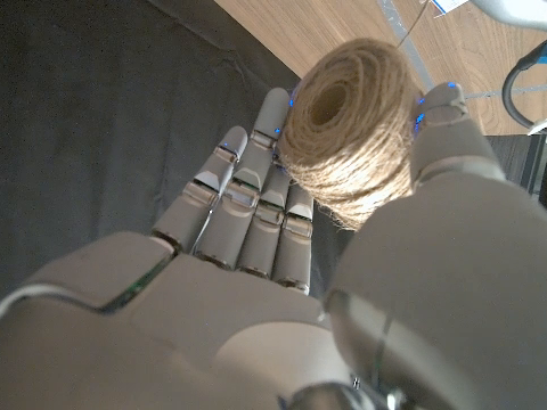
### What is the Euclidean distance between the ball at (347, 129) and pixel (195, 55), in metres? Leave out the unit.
0.461

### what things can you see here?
robot hand, roll of twine, wooden surface, dark fabric, some cables

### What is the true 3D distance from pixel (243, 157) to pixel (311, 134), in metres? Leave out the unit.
0.033

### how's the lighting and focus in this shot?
it's lit well enough to see things clearly, though the closest parts look a bit soft and there's a bright patch on the lower part of what's being held.

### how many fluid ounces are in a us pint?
16 fluid ounces

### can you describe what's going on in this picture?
a grey robotic hand is holding a roll of brown twine between its thumb and fingers. a light wooden surface is at the top right, with a cable and some partly cut-off items on it. dark fabric fills the left side.

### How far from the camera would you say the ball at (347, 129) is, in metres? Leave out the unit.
0.102

